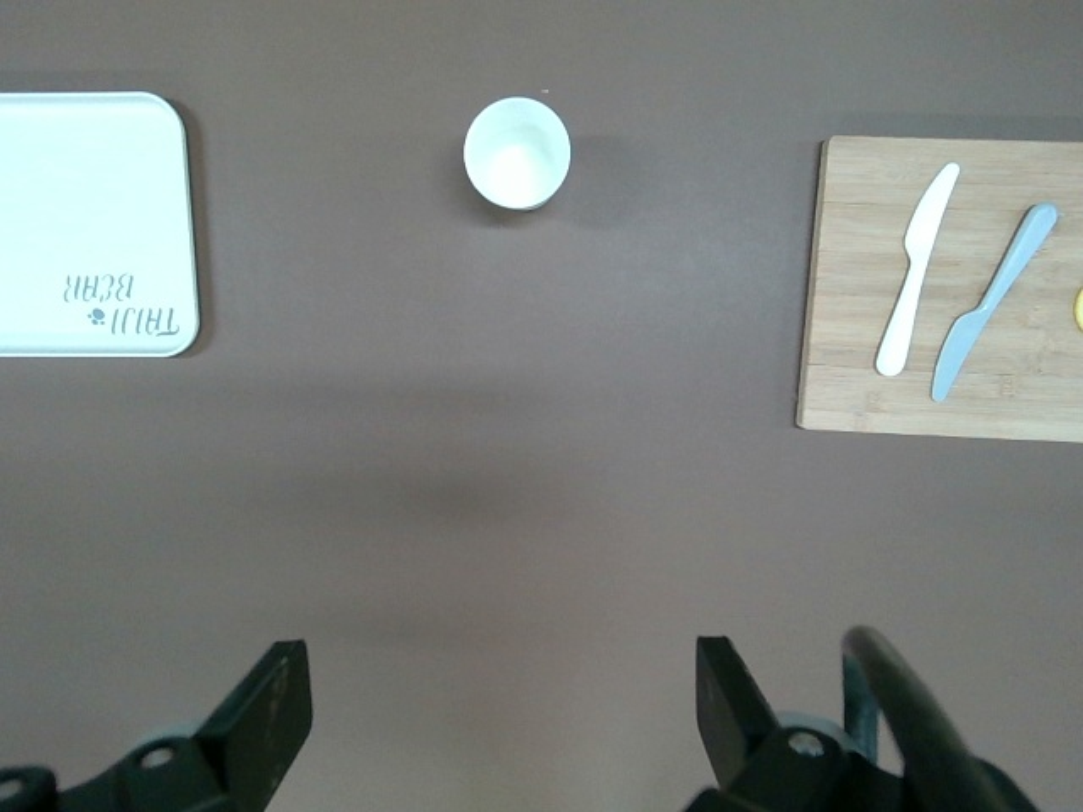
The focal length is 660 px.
What's the actual width across the cup? Use centimetres. Return JSON.
Answer: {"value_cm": 7.7}
